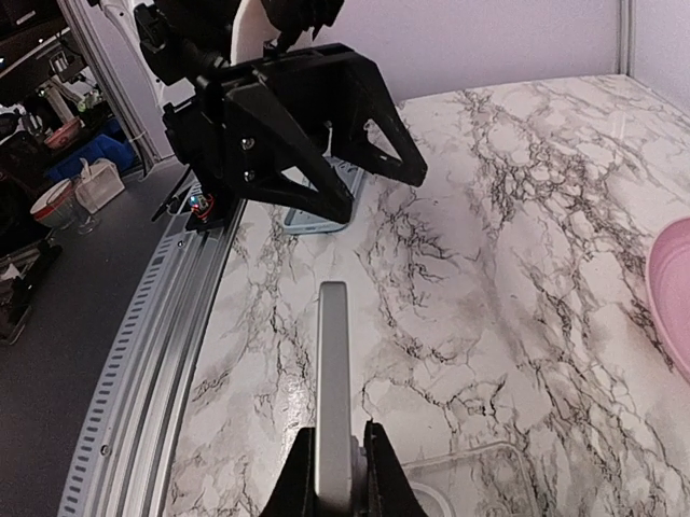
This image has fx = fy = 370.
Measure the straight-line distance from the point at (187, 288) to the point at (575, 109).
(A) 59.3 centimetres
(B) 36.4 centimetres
(A)
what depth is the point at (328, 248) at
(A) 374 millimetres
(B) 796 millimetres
(A)
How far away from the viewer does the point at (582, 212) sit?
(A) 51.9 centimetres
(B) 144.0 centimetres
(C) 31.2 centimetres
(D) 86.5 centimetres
(C)
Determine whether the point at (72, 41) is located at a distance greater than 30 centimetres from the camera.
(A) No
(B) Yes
(B)
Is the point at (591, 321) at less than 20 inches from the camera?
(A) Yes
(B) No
(A)
